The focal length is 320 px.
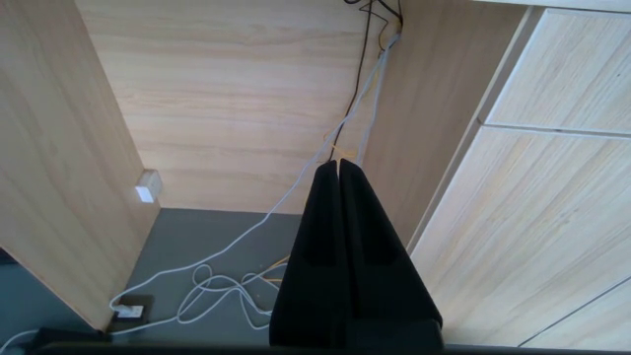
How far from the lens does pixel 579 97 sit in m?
0.349

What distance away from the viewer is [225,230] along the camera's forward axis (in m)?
1.198

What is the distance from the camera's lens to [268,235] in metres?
1.193

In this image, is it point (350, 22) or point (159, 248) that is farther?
point (159, 248)

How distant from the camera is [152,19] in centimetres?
75.5

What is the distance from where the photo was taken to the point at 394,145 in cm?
71.2

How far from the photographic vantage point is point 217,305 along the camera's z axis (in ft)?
3.380

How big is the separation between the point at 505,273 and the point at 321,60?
61.9 centimetres

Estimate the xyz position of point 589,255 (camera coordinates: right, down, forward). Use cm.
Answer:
(48.1, 12.1, 58.5)

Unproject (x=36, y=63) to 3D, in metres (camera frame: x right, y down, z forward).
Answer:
(-0.556, -0.247, 0.659)

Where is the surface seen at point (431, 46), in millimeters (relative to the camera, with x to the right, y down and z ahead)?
(192, -232, 545)

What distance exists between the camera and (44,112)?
68.5cm

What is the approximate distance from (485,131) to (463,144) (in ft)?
0.128

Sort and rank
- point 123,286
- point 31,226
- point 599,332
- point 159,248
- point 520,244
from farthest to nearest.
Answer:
point 159,248 → point 123,286 → point 599,332 → point 31,226 → point 520,244

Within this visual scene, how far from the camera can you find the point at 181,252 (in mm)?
1133

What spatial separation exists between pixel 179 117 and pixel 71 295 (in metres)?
0.527

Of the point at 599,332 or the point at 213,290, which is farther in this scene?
the point at 213,290

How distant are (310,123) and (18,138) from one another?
2.123 ft

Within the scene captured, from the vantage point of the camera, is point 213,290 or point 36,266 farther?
point 213,290

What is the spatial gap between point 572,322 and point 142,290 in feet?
3.840

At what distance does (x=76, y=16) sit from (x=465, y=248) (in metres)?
0.959

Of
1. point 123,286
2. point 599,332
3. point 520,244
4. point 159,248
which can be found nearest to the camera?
point 520,244

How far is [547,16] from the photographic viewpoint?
29.2 centimetres
